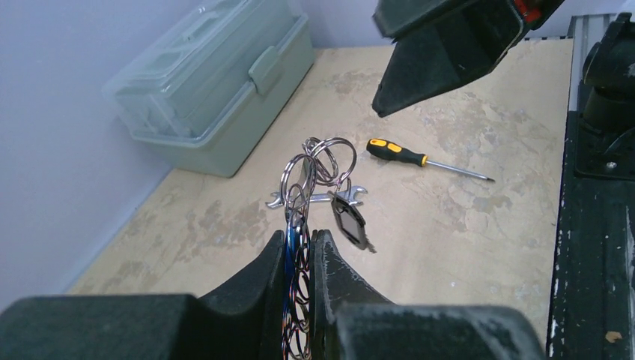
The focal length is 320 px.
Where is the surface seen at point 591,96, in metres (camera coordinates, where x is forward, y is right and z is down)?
(0.422, 0.356, -0.114)

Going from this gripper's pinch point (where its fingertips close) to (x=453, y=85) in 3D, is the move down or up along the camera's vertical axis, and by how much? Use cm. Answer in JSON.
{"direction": "up", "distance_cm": 8.5}

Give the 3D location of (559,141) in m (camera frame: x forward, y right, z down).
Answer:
(0.460, 0.343, -0.060)

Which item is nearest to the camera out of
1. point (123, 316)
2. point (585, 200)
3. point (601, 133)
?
point (123, 316)

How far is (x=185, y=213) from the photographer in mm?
607

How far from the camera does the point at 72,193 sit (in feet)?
1.906

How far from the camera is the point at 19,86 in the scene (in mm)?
500

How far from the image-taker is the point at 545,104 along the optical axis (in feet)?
1.676

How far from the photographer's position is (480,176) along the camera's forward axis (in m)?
0.461

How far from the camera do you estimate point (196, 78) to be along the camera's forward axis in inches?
20.72

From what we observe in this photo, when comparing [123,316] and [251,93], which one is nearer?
[123,316]

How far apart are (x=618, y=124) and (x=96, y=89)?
2.696ft

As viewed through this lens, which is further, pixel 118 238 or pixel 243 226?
pixel 118 238

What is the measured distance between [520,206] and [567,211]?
50 mm

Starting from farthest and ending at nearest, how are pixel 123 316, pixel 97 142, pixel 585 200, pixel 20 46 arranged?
pixel 97 142, pixel 20 46, pixel 585 200, pixel 123 316

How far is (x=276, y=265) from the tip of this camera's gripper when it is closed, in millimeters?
50

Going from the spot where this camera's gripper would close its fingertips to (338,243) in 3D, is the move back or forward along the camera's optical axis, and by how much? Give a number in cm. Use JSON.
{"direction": "forward", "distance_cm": 31.8}

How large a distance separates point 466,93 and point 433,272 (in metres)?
0.353

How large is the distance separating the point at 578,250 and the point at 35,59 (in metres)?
0.812

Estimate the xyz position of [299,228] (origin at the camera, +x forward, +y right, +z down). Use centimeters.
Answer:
(12.4, -0.9, 1.8)

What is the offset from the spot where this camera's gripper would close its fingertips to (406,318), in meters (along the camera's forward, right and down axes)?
(-0.116, 0.016, -0.011)

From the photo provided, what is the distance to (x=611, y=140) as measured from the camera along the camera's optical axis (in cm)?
41.6

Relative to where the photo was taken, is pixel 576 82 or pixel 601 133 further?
pixel 576 82

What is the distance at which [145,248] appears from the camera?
0.581 m

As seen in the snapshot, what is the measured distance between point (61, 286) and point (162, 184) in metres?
0.256

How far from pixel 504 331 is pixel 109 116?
735 millimetres

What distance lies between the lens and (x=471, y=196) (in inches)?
17.63
